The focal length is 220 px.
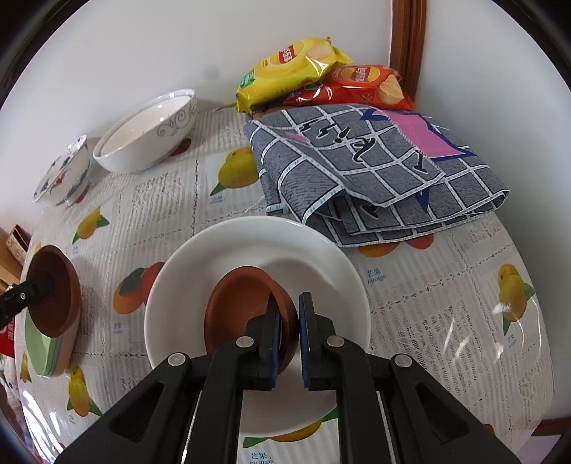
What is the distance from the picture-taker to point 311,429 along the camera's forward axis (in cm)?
11.1

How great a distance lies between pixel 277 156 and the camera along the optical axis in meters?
0.162

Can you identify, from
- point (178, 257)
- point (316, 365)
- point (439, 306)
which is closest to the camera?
point (316, 365)

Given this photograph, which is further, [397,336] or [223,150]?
[223,150]

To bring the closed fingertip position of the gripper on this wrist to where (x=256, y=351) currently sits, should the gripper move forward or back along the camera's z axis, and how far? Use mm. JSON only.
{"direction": "back", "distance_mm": 56}

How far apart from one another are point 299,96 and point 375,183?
21.6cm

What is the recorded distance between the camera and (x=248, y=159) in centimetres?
24.5

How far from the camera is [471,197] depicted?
0.159 metres

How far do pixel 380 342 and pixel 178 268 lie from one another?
0.482ft

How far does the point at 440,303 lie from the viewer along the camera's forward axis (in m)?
0.147

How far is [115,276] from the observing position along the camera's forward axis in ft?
0.598

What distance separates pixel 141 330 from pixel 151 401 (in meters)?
0.145

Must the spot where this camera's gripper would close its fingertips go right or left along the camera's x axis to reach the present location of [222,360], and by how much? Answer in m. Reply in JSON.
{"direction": "left", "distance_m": 0.024}

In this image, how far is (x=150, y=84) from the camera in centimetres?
27.9

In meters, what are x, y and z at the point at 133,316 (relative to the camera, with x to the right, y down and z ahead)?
(-0.148, 0.070, 0.161)

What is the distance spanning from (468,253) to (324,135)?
194 mm

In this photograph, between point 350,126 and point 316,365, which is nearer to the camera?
point 316,365

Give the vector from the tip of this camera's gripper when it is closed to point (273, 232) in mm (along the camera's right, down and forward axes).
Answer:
(-11, -43, 2)

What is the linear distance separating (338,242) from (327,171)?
0.051m

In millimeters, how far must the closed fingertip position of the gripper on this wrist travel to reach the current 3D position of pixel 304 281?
16

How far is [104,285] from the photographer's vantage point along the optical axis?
178mm

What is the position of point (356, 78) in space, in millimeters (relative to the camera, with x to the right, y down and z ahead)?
(101, -251, 254)

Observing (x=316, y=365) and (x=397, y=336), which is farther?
(x=397, y=336)

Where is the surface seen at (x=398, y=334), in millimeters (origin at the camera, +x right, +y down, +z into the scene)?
(82, 69, 141)

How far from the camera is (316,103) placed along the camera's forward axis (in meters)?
0.289

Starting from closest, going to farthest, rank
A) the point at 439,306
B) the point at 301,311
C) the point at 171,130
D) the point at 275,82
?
the point at 301,311, the point at 439,306, the point at 171,130, the point at 275,82

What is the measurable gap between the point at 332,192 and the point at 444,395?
0.114 m
